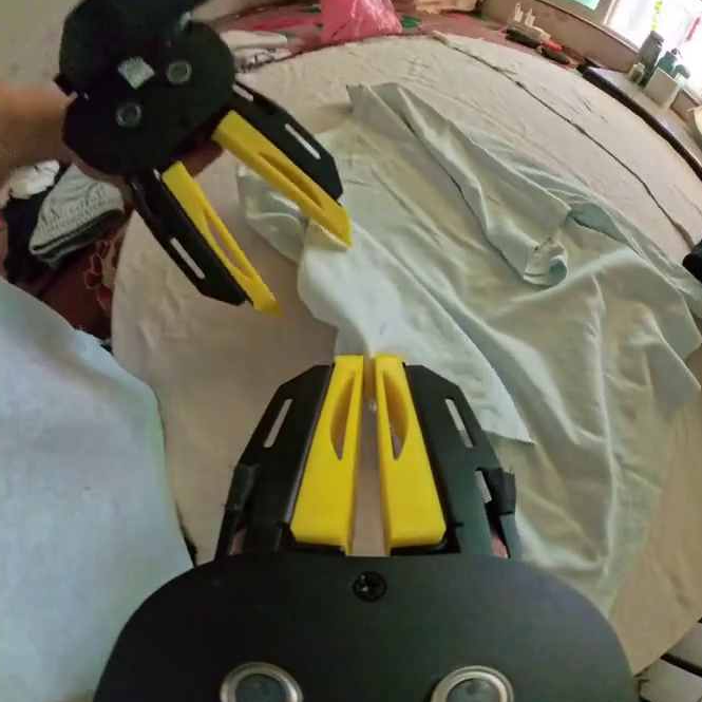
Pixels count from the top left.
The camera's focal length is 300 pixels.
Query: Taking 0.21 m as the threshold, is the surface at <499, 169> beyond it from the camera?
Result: Yes
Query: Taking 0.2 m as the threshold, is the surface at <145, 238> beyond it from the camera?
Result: Yes
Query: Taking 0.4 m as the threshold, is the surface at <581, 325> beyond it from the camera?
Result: No
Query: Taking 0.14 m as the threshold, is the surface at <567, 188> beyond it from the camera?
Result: Yes
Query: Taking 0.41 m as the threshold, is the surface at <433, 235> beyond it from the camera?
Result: No
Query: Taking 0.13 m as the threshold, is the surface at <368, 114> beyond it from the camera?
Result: Yes
